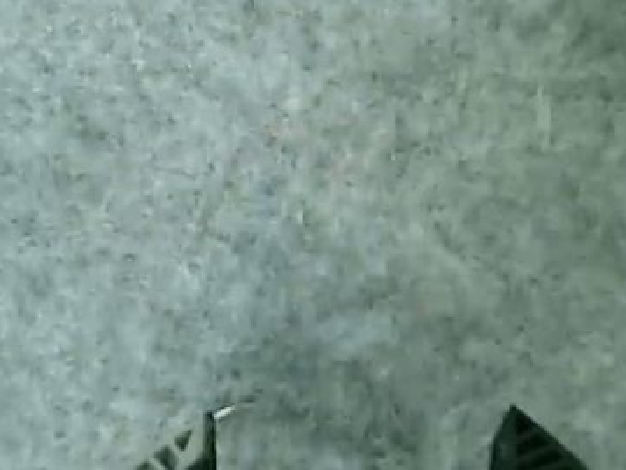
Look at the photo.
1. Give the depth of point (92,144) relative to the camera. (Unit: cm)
approx. 12.2 cm
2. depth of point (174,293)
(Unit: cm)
approx. 12.2 cm
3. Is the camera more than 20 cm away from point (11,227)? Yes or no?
no
